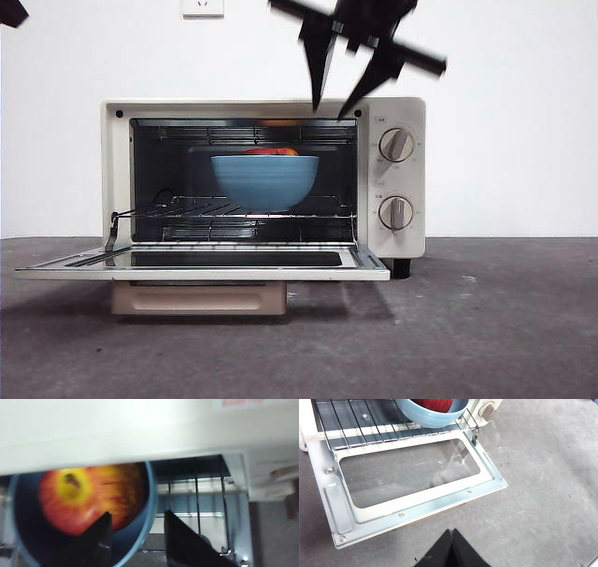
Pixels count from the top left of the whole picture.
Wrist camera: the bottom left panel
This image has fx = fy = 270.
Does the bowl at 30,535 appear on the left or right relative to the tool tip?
From what I can see, left.
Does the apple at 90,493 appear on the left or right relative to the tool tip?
From what I can see, left.
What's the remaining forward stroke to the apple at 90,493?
The apple at 90,493 is 5.3 cm ahead.
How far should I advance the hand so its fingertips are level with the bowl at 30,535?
6.2 cm along the approach axis.
